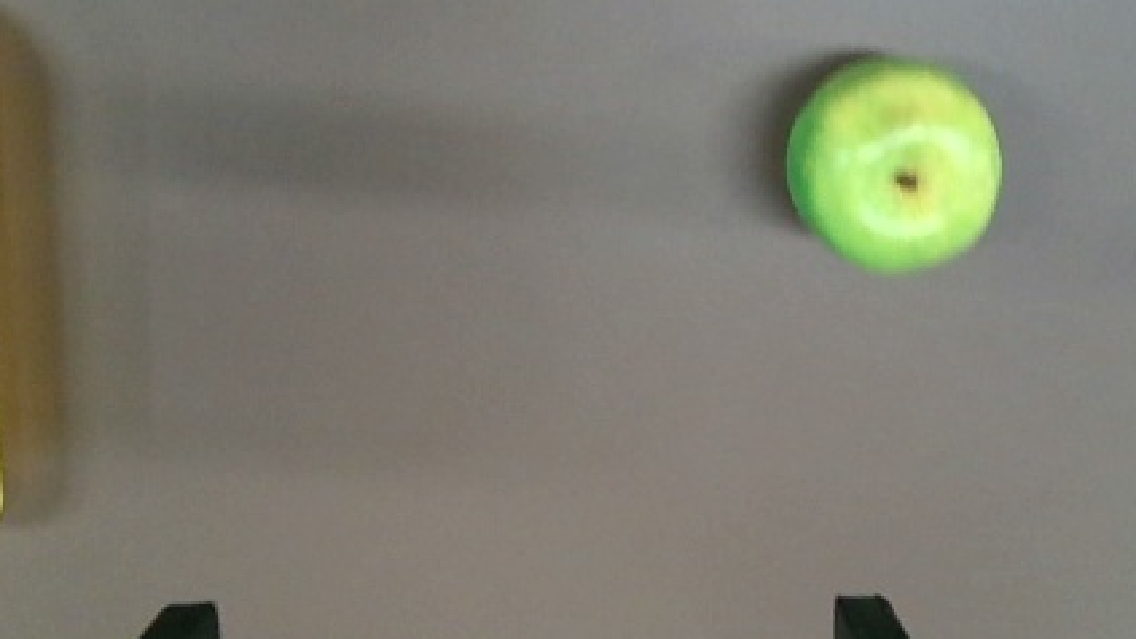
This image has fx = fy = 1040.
Operator: gripper aperture needed for the apple?
Robot: 79 mm
Operator: How far is the apple from where the picture was taken?
Robot: 376 mm
